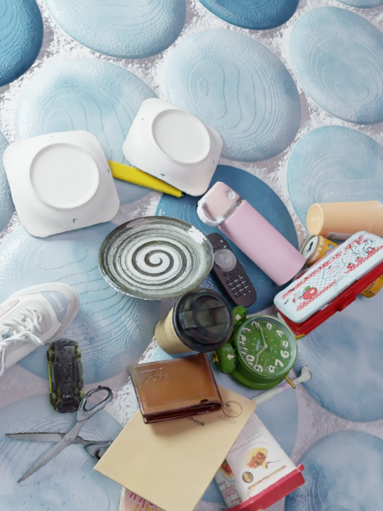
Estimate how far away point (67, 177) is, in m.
0.99
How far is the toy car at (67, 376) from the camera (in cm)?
92.9
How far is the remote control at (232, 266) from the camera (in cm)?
107.6
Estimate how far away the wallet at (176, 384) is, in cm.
95.0
